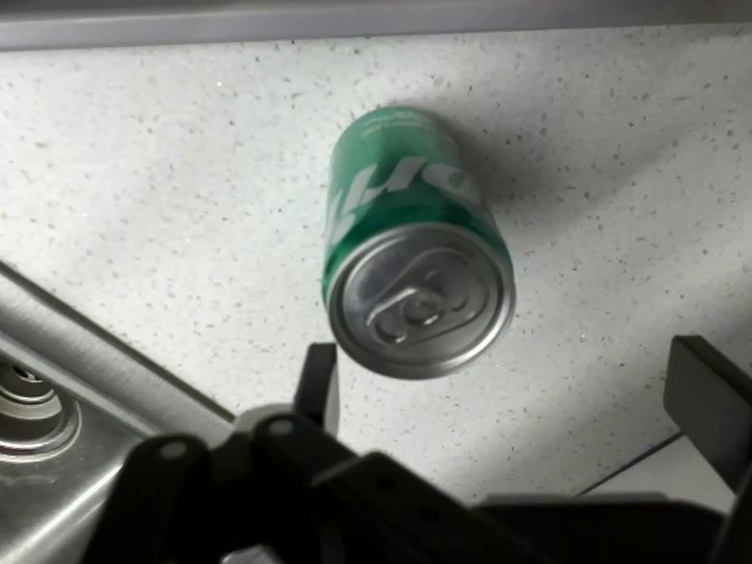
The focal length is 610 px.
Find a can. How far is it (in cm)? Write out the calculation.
Position in the image: (417, 265)
Opposite edges: (325, 242), (504, 242)
Size in pixels = 504 − 325 = 179 px
Real size ≈ 5.0 cm
Distance from the camera = focal length × real size / size in pixels = 610 × 5.0 / 179 = 17.0 cm
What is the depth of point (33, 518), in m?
0.536
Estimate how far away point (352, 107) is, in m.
0.246
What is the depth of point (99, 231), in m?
0.267
